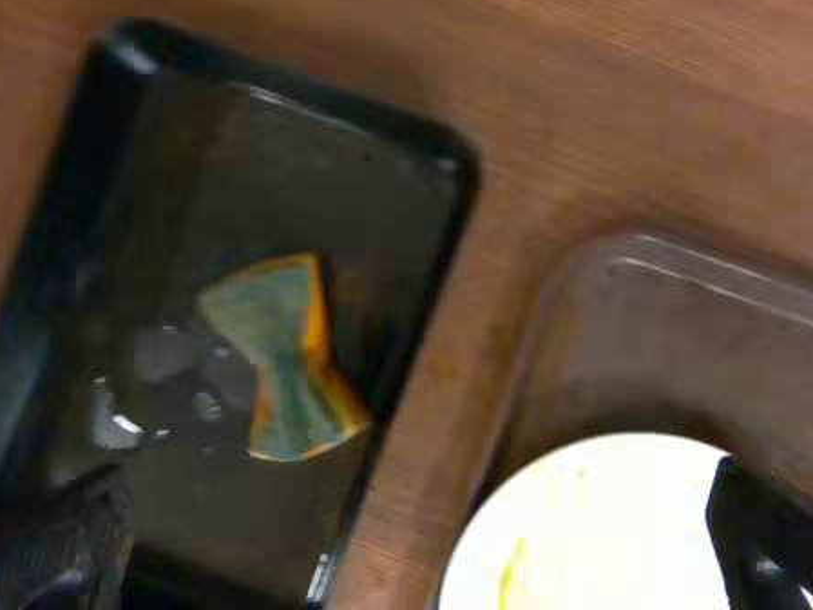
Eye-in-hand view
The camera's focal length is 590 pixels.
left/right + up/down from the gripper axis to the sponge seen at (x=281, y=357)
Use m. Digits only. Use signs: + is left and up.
0.067, -0.079
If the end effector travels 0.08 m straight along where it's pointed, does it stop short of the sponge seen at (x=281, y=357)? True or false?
true
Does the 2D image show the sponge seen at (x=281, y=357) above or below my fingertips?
above
